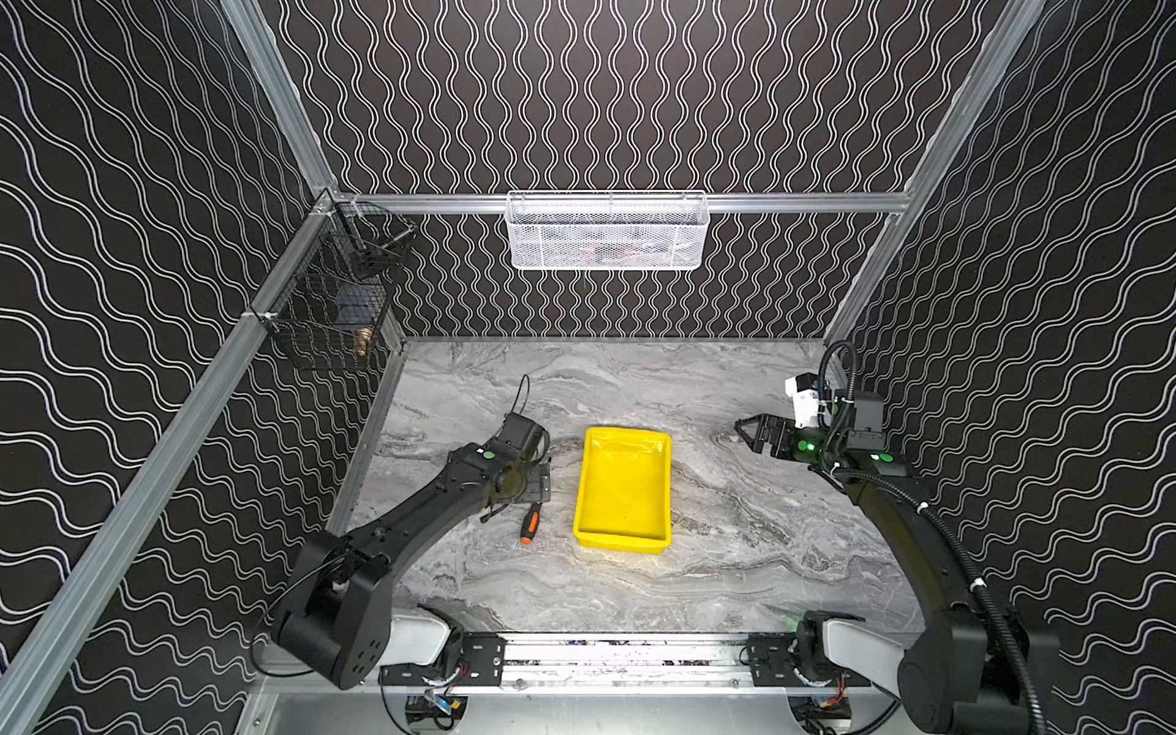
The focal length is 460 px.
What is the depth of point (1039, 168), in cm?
68.0
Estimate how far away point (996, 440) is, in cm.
74.6
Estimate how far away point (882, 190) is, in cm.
94.2
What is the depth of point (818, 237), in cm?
103.8
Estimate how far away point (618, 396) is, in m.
1.110
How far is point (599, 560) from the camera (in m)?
0.867
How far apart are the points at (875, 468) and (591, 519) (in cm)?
52.0
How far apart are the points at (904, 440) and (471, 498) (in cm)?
91.9
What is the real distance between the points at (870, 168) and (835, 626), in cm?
85.4
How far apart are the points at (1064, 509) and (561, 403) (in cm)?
87.4
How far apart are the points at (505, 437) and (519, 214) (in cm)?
50.3
